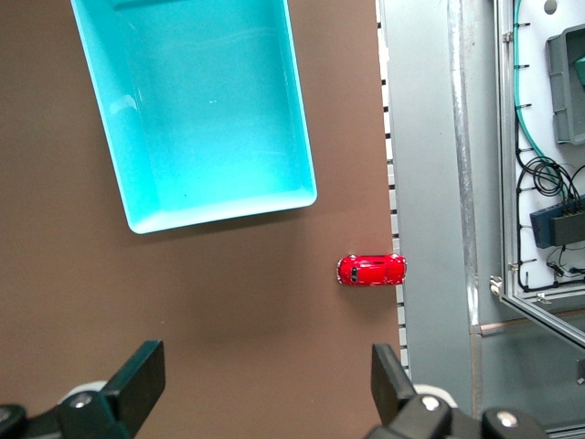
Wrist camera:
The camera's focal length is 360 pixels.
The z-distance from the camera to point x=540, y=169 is 1.23 metres.
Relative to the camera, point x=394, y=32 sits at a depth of 1.23 metres.
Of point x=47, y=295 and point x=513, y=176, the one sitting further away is point x=513, y=176.
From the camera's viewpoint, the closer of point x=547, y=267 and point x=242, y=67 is point x=242, y=67.
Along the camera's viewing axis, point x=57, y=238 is 0.54 metres out.
